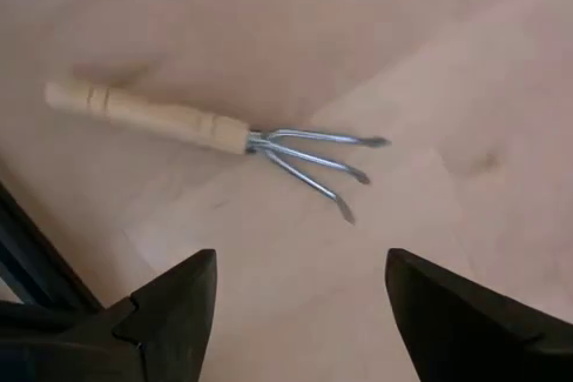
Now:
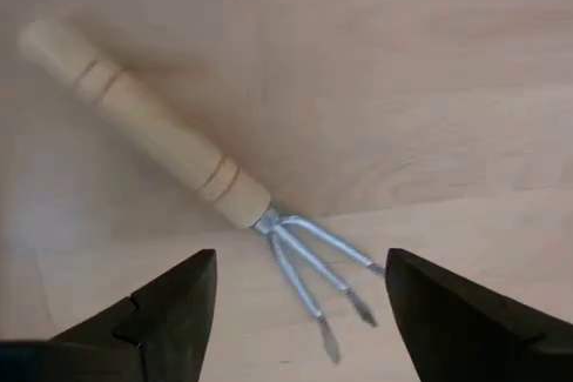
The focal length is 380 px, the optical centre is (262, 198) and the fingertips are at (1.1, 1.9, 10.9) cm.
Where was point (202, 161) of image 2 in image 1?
[186, 121]
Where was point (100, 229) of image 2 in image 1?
[153, 195]
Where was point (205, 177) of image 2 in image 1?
[193, 130]
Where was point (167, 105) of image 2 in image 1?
[147, 97]
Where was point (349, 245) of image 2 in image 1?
[334, 133]
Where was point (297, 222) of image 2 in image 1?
[282, 134]
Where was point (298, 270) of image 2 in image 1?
[303, 169]
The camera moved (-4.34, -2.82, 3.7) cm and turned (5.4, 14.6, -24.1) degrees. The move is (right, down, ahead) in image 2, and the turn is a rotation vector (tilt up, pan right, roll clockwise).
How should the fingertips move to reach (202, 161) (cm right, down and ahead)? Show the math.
In image 1: (186, 121)
Lens distortion: small
Corrected for the turn = (186, 121) rotated by (-5.4, -14.6, 24.1) degrees = (117, 106)
Parallax in x = 117 - 202 = -85 px
Pixels from centre = 117 - 262 = -145 px
Depth = (focal length * move right - pixels from centre * move ahead) / parallax = (380 * (-4.34) - (-145) * 3.7) / (-85) = (-1649.2 - (-536.5)) / (-85) = -1112.7 / (-85) = 13.1 cm
Right of the camera = (x - centre x) * depth / focal length = (202 - 262) * 13.1 / 380 = -2.1 cm
Down from the camera = (y - centre y) * depth / focal length = (161 - 198) * 13.1 / 380 = -1.3 cm
From the fingertips = (right, down, depth) - fingertips = (-2.1, -1.3, 13.1) - (1.1, 1.9, 10.9) = (-3.2, -3.2, 2.2) cm
Between the fingers? no
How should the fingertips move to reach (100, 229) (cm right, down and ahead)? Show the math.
In image 1: (153, 195)
Lens distortion: small
Corrected for the turn = (153, 195) rotated by (-5.4, -14.6, 24.1) degrees = (45, 161)
Parallax in y = 161 - 229 = -68 px
Pixels from centre = 161 - 198 = -37 px
Depth = (focal length * move down - pixels from centre * move ahead) / parallax = (380 * (-2.82) - (-37) * 3.7) / (-68) = (-1071.6 - (-136.9)) / (-68) = -934.7 / (-68) = 13.7 cm
Right of the camera = (x - centre x) * depth / focal length = (100 - 262) * 13.7 / 380 = -5.8 cm
Down from the camera = (y - centre y) * depth / focal length = (229 - 198) * 13.7 / 380 = 1.1 cm
From the fingertips = (right, down, depth) - fingertips = (-5.8, 1.1, 13.7) - (1.1, 1.9, 10.9) = (-6.9, -0.8, 2.8) cm
Between the fingers? no
